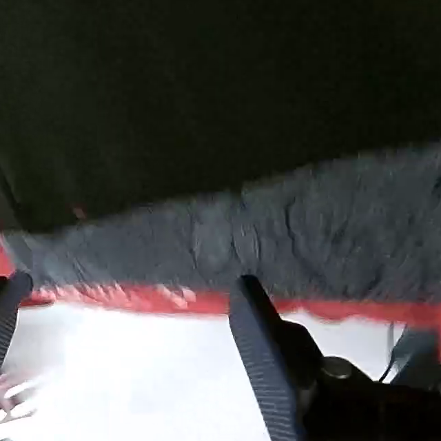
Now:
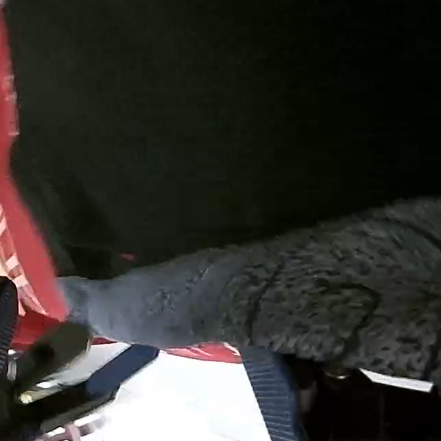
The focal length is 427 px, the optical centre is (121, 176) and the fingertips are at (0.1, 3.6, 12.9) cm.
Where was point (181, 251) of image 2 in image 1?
[140, 203]
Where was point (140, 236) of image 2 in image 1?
[91, 195]
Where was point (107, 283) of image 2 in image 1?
[58, 238]
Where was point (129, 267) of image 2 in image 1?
[81, 221]
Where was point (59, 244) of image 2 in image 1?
[4, 202]
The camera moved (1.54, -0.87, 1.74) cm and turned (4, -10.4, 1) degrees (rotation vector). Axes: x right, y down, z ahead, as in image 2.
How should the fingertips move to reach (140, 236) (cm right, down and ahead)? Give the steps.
In image 1: (91, 195)
Lens distortion: small
Without the rotation = (91, 195) rotated by (-4, 10.4, -1) degrees = (169, 225)
Parallax in x = 169 − 140 = 29 px
Pixels from centre = 169 − 121 = 48 px
Depth = (focal length × move right − pixels from centre × move ahead) / parallax = (427 × 1.54 − 48 × 1.74) / 29 = (657.58 − 83.52) / 29 = 574.06 / 29 = 19.8 cm
Right of the camera = (x − centre x) × depth / focal length = (140 − 121) × 19.8 / 427 = 0.9 cm
Down from the camera = (y − centre y) × depth / focal length = (236 − 176) × 19.8 / 427 = 2.8 cm
From the fingertips = (right, down, depth) − fingertips = (0.9, 2.8, 19.8) − (0.1, 3.6, 12.9) = (0.8, -0.8, 6.9) cm
Between the fingers? no
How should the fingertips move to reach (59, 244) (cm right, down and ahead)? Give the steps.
In image 1: (4, 202)
Lens distortion: small
Without the rotation = (4, 202) rotated by (-4, 10.4, -1) degrees = (84, 232)
Parallax in x = 84 − 59 = 25 px
Pixels from centre = 84 − 121 = -37 px
Depth = (focal length × move right − pixels from centre × move ahead) / parallax = (427 × 1.54 − (-37) × 1.74) / 25 = (657.58 − (-64.38)) / 25 = 721.96 / 25 = 28.9 cm
Right of the camera = (x − centre x) × depth / focal length = (59 − 121) × 28.9 / 427 = -4.2 cm
Down from the camera = (y − centre y) × depth / focal length = (244 − 176) × 28.9 / 427 = 4.6 cm
From the fingertips = (right, down, depth) − fingertips = (-4.2, 4.6, 28.9) − (0.1, 3.6, 12.9) = (-4.3, 1.0, 16.0) cm
Between the fingers? no
